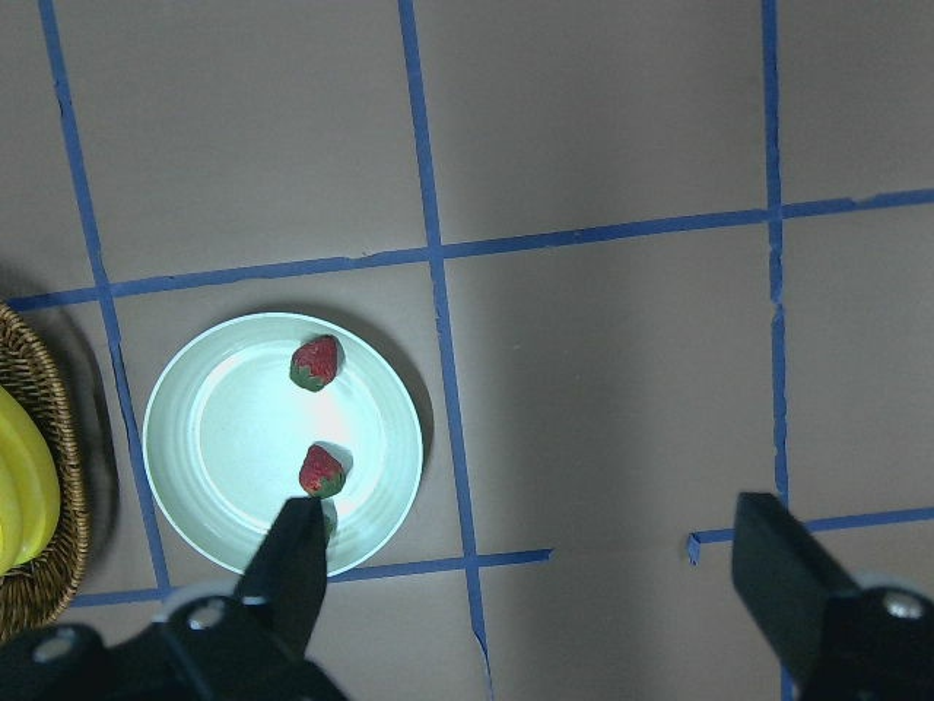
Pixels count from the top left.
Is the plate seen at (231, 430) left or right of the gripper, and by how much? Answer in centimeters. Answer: left by 19.8
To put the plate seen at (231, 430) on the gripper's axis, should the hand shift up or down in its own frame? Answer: down
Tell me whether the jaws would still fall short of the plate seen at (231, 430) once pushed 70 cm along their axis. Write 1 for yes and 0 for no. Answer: 0
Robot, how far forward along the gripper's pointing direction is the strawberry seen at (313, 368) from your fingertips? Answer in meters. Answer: 0.290
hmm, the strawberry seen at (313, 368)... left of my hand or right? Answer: left
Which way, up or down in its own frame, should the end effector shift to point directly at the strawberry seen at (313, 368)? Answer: down
